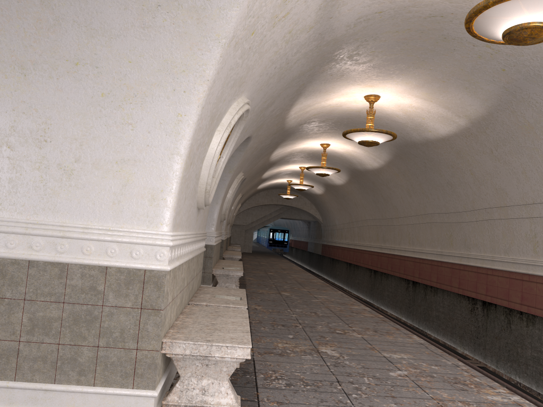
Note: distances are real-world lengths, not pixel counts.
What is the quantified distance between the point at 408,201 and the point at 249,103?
9736 millimetres

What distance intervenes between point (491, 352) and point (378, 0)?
7556mm

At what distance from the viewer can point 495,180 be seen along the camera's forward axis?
8.88 m

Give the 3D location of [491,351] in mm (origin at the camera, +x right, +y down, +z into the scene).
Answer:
(4398, 2959, 9388)

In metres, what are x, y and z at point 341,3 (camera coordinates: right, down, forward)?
(0.67, -1.92, 4.52)

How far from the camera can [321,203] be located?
84.3 feet

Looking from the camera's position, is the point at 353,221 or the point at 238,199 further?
the point at 353,221

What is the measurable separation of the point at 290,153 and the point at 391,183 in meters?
3.24

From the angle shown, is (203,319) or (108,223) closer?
(108,223)

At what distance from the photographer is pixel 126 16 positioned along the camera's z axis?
278cm

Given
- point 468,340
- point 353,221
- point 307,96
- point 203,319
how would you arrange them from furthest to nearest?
1. point 353,221
2. point 468,340
3. point 307,96
4. point 203,319

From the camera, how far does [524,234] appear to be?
27.6 feet

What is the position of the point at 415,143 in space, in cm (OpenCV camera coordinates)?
(326, -136, 1063)

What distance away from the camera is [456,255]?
36.0ft

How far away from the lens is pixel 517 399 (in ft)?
13.7

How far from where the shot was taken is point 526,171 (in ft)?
25.9

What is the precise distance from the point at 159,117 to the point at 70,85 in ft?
1.95

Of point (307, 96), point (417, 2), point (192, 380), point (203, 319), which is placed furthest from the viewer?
point (307, 96)

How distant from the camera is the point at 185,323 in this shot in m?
3.76

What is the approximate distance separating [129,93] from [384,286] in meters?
14.8

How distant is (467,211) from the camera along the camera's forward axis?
10.3m

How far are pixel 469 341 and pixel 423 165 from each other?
412 centimetres
